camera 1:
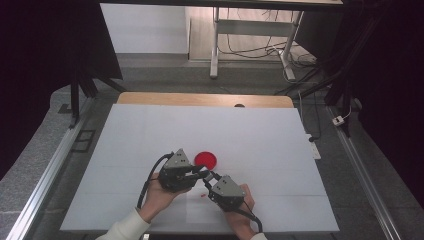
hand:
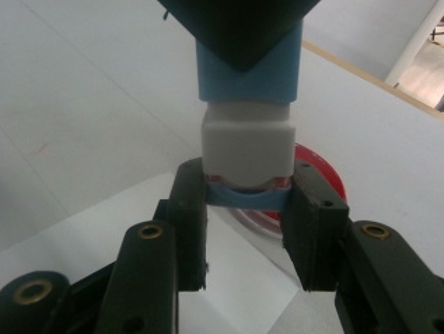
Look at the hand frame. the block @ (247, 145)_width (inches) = 1.0
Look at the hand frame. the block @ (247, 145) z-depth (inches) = 3.3
